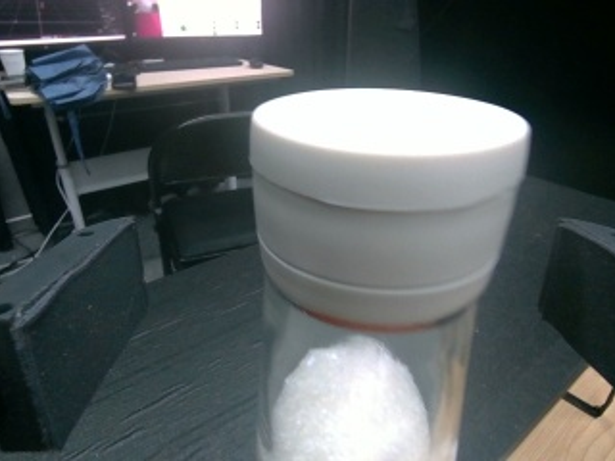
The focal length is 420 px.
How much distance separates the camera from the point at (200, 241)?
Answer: approx. 42.8 in
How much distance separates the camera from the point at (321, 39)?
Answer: approx. 63.2 in
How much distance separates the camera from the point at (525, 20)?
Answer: approx. 39.5 in
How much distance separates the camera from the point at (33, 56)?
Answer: approx. 60.7 in
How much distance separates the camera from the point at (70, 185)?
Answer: approx. 68.4 in
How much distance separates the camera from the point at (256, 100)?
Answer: approx. 82.4 in
